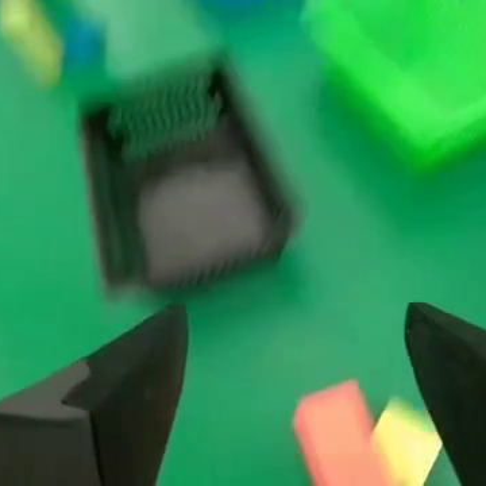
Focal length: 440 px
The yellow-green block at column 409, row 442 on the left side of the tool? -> no
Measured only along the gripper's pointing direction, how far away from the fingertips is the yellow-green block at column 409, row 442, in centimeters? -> 5.5 cm or so.
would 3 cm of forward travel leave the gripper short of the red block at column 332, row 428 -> yes
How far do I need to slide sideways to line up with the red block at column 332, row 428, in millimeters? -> Around 26 mm to the right.
